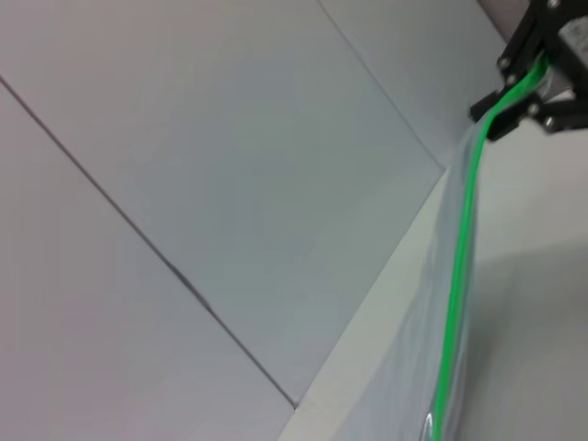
How far off is the point at 318,392 from whoever took this picture?
54.6 centimeters.

The point at 487,18 nearer to the lens than the point at 537,396? Answer yes or no.
No.

What's the camera depth reading for the point at 415,45?
74.8 centimeters.

Say the depth of the point at 137,184.
47.9 centimeters.

Find the depth of the point at 278,184.
57.1 centimeters.

What's the depth to the point at 194,118?
52.4 centimeters.

How far apart are the point at 278,184 and the point at 137,184 in real space, point to point?
15.1 centimeters.

